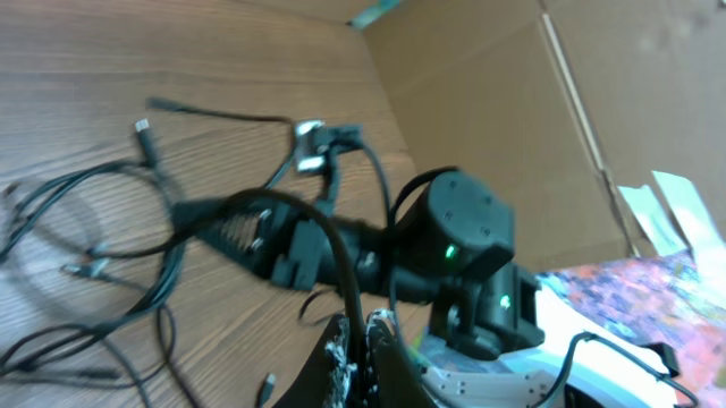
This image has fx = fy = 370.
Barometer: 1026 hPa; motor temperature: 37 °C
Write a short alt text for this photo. A black robot arm with green lights and loose dark cables, seen from a tilted wrist camera.
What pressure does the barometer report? 1026 hPa
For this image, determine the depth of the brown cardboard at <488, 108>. 94 centimeters
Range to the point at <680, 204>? 79 centimeters
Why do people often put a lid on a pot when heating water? A lid keeps the heat in, so the water boils sooner.
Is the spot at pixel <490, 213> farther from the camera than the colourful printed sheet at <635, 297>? no
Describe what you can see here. A black jointed robot arm stretches over a wood-grain surface scattered with dark cables, with brown cardboard and a colourful patterned area behind it.
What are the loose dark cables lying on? They are lying on the wood-grain surface.
